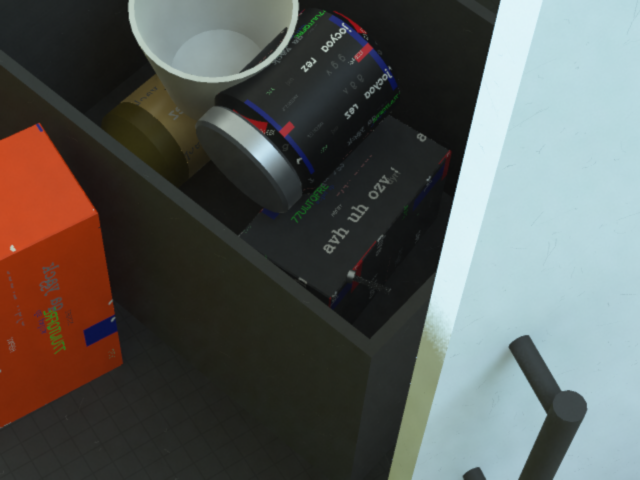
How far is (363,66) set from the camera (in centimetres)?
74.2

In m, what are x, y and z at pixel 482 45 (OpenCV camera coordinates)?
(0.088, -0.105, 0.754)

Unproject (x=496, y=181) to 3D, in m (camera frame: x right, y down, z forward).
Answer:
(0.045, -0.015, 0.358)

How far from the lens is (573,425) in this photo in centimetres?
43.7

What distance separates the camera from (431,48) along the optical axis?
78.8 centimetres

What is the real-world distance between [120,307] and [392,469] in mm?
318

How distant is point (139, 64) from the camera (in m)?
0.916

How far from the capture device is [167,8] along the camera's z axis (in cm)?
79.5

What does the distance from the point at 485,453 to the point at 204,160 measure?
0.360 m

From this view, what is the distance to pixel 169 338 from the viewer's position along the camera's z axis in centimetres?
80.8

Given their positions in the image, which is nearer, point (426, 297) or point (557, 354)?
point (557, 354)

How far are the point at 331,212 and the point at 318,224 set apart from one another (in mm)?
11

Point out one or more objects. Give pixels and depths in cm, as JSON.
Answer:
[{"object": "jar", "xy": [300, 110], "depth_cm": 73.0}]

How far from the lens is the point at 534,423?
539mm

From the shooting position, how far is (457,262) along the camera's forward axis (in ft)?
1.319

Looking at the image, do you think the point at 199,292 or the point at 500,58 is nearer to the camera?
the point at 500,58

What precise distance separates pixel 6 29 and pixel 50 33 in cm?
4.0

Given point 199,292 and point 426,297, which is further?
point 199,292
